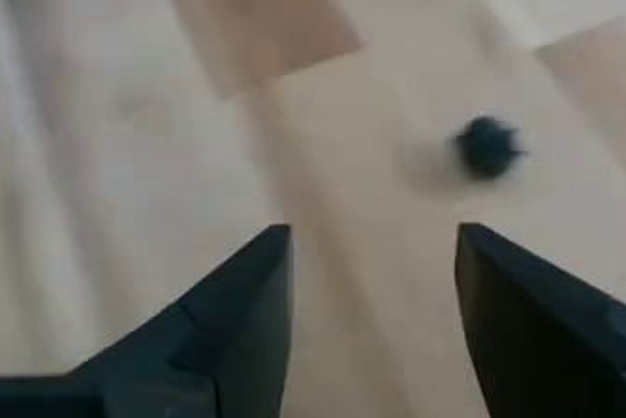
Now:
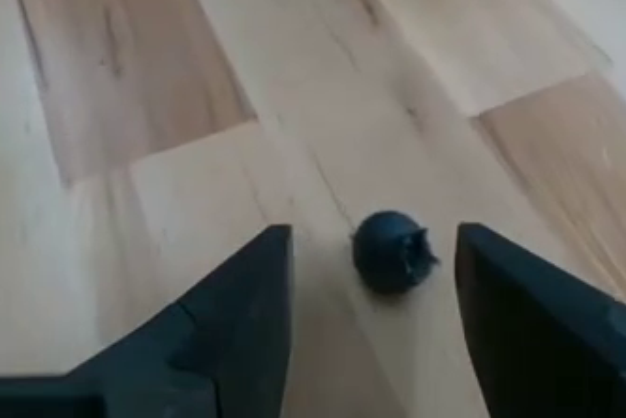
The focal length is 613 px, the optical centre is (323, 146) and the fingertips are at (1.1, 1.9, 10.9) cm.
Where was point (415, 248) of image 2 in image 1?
[504, 145]
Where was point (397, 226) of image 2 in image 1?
[493, 129]
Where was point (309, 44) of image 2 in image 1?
out of view
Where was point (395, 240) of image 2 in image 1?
[492, 136]
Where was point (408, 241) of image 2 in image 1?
[500, 139]
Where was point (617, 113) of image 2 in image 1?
out of view
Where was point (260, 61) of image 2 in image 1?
[360, 0]
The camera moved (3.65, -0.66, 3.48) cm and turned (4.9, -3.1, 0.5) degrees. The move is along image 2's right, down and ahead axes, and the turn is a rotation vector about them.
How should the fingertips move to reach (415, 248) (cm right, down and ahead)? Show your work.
In image 1: (504, 145)
Lens distortion: small
With the camera's turn undone = (504, 145) rotated by (-4.9, 3.1, -0.5) degrees = (542, 196)
Parallax in x = 542 - 415 = 127 px
Pixels from centre = 542 - 323 = 219 px
Depth = (focal length * move right - pixels from centre * move ahead) / parallax = (613 * 3.65 - 219 * 3.48) / 127 = (2237.45 - 762.12) / 127 = 1475.33 / 127 = 11.6 cm
Right of the camera = (x - centre x) * depth / focal length = (415 - 323) * 11.6 / 613 = 1.7 cm
Down from the camera = (y - centre y) * depth / focal length = (248 - 146) * 11.6 / 613 = 1.9 cm
From the fingertips = (right, down, depth) - fingertips = (1.7, 1.9, 11.6) - (1.1, 1.9, 10.9) = (0.6, 0.0, 0.7) cm
Between the fingers? maybe
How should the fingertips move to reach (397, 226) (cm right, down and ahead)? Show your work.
In image 1: (493, 129)
Lens distortion: small
With the camera's turn undone = (493, 129) rotated by (-4.9, 3.1, -0.5) degrees = (530, 180)
Parallax in x = 530 - 397 = 133 px
Pixels from centre = 530 - 323 = 207 px
Depth = (focal length * move right - pixels from centre * move ahead) / parallax = (613 * 3.65 - 207 * 3.48) / 133 = (2237.45 - 720.36) / 133 = 1517.09 / 133 = 11.4 cm
Right of the camera = (x - centre x) * depth / focal length = (397 - 323) * 11.4 / 613 = 1.4 cm
Down from the camera = (y - centre y) * depth / focal length = (226 - 146) * 11.4 / 613 = 1.5 cm
From the fingertips = (right, down, depth) - fingertips = (1.4, 1.5, 11.4) - (1.1, 1.9, 10.9) = (0.3, -0.4, 0.5) cm
Between the fingers? maybe
